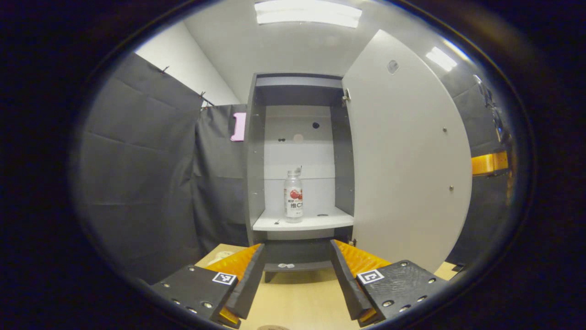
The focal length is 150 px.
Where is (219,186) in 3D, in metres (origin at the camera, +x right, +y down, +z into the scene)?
(-0.573, 0.182, 1.061)

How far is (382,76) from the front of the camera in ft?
0.86

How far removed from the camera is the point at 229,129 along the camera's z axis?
129.6 cm

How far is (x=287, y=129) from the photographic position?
0.82 metres

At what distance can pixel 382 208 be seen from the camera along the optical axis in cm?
31.8

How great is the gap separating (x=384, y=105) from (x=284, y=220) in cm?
57.3

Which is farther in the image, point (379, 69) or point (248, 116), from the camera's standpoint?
point (248, 116)

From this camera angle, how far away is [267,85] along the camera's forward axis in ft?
1.76

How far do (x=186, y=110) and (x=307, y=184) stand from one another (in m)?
1.30

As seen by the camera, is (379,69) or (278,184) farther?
(278,184)

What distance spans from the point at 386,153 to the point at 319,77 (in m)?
0.49

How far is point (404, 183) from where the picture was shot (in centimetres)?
25.1

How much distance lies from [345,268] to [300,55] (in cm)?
278.1

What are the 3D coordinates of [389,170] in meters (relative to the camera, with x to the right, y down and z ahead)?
(0.239, 0.011, 0.304)

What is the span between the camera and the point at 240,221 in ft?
3.38

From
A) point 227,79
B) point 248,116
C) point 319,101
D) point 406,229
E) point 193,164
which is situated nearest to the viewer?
point 406,229

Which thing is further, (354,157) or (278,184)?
(278,184)

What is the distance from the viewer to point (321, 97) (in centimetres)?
67.2

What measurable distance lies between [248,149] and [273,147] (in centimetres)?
33.6

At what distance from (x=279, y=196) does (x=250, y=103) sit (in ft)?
1.80

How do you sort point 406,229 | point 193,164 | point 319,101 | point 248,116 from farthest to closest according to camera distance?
point 193,164 → point 319,101 → point 248,116 → point 406,229

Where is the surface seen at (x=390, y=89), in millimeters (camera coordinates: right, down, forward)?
(242, -212, 253)

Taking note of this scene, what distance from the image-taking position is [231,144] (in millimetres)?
1231
